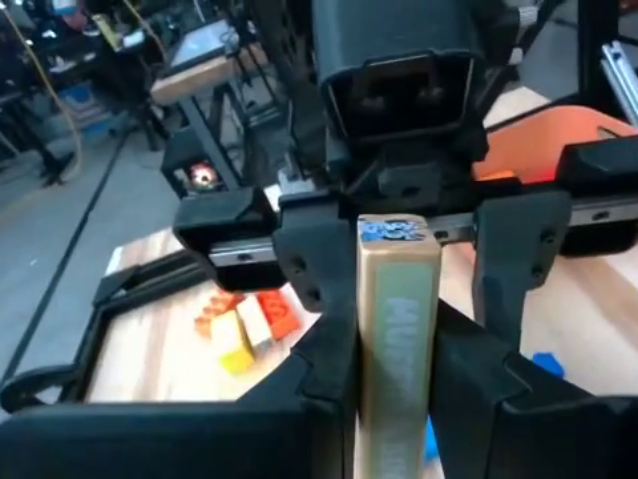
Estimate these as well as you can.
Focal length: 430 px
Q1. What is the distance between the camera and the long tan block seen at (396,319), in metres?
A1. 0.08

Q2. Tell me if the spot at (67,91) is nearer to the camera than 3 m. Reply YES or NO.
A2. NO

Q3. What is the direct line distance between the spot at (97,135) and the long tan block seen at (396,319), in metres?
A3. 5.60

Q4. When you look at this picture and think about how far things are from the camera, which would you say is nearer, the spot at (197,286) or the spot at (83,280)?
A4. spot at (197,286)

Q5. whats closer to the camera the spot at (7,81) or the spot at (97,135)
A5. spot at (7,81)

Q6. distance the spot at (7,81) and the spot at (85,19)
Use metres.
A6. 0.89

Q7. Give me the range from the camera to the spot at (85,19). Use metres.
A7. 3.90

